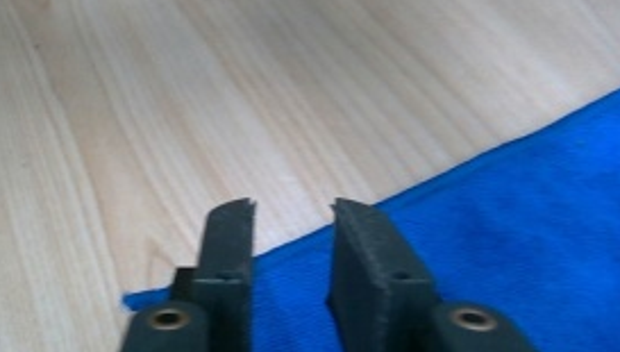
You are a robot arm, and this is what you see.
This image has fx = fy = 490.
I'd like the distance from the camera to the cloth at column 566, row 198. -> Maybe 7.0 in.
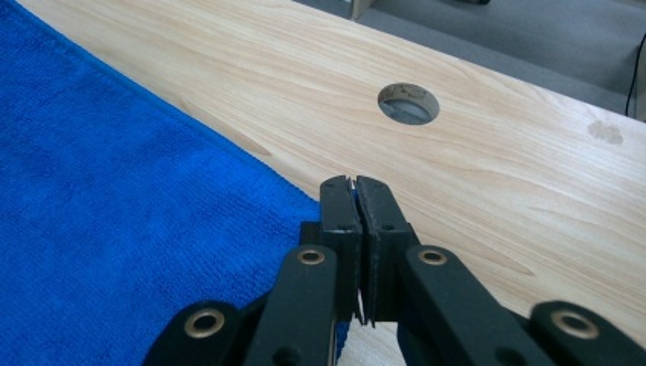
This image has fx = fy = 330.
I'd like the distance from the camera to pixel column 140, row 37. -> Maybe 11.8 in.
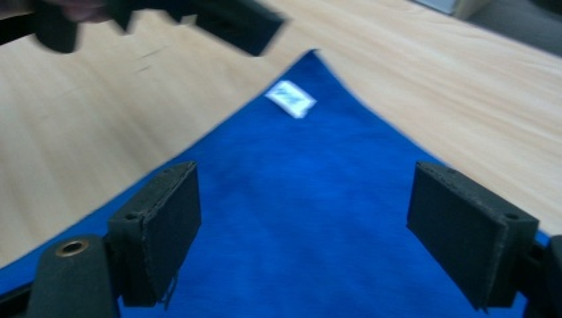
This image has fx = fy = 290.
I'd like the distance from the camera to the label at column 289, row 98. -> Maybe 9.7 in.
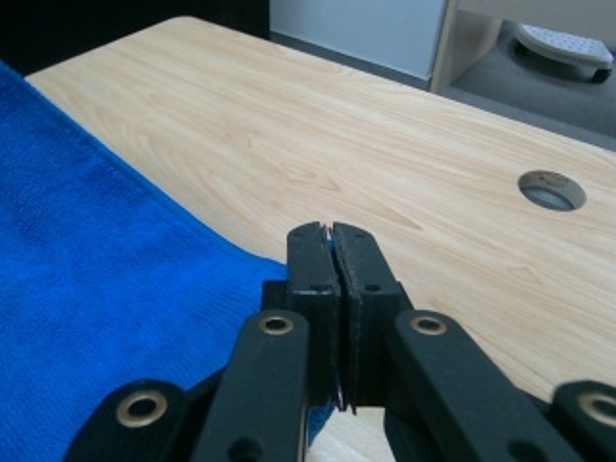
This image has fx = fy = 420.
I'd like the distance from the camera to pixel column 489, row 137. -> Maybe 15.5 in.
